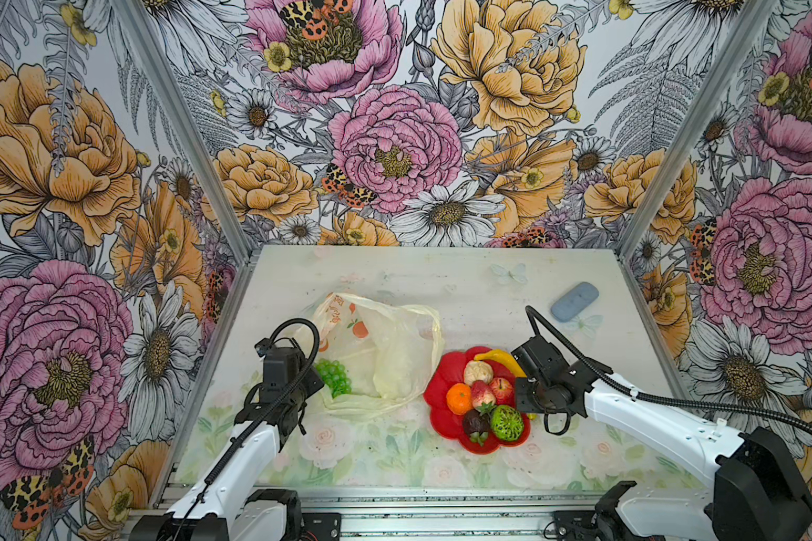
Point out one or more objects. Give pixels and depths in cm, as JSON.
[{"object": "grey-blue oval case", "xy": [577, 299], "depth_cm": 108.8}]
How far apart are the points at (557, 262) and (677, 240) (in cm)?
31.3
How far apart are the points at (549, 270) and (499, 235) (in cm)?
18.5
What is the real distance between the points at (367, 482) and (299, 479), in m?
0.142
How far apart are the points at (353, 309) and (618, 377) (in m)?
0.578
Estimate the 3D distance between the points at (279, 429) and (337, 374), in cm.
31.8
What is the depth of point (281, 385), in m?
0.672
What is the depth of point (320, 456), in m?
0.852
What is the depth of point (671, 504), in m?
0.552
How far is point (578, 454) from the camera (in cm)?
85.4
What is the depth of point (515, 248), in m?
1.283
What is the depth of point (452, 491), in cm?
82.0
